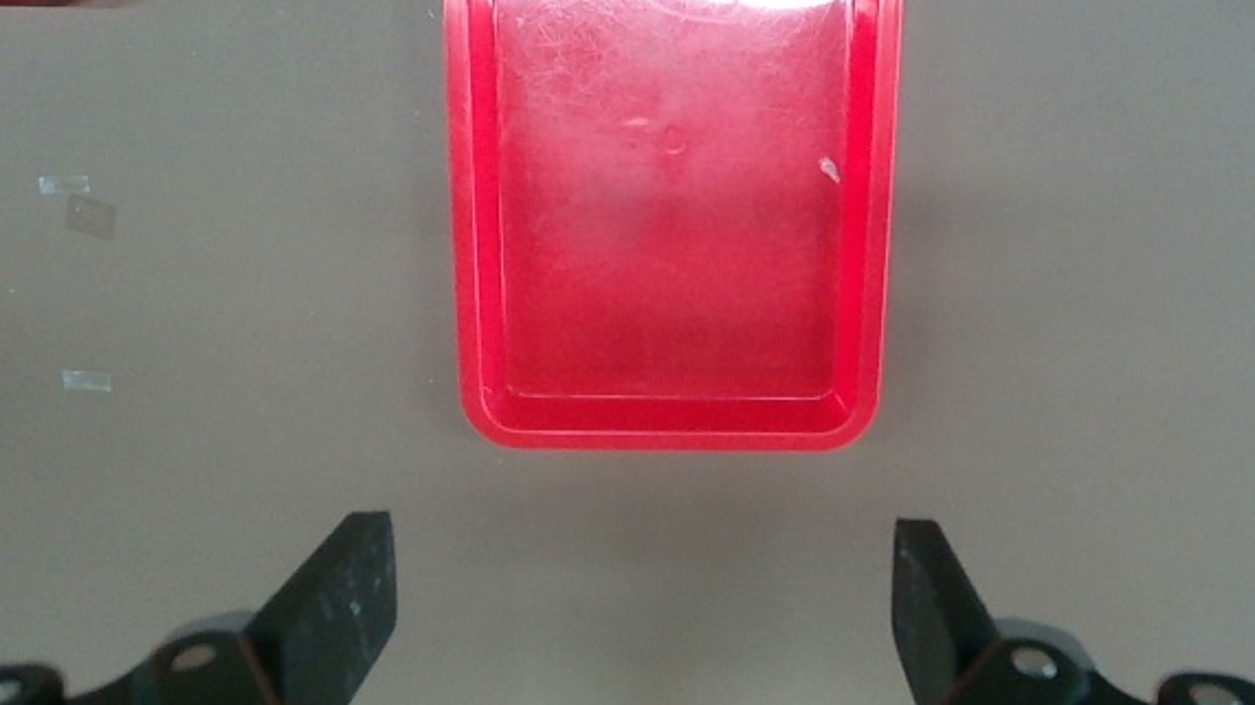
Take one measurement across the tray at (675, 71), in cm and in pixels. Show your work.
Physical size ≈ 26.4 cm
Edge pixels: (451, 173), (890, 178)
Size in the image = √((890 − 451)² + (178 − 173)²) = 439 px
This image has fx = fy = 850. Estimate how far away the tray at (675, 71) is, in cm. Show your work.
Distance = focal length × physical size / size in the image = 850 × 26.4 / 439 = 51.1 cm
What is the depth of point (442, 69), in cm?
52.4
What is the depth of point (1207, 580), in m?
0.598
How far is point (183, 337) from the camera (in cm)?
55.6
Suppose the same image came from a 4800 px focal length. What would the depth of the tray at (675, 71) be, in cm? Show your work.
Distance = focal length × physical size / size in the image = 4800 × 26.4 / 439 = 288.7 cm
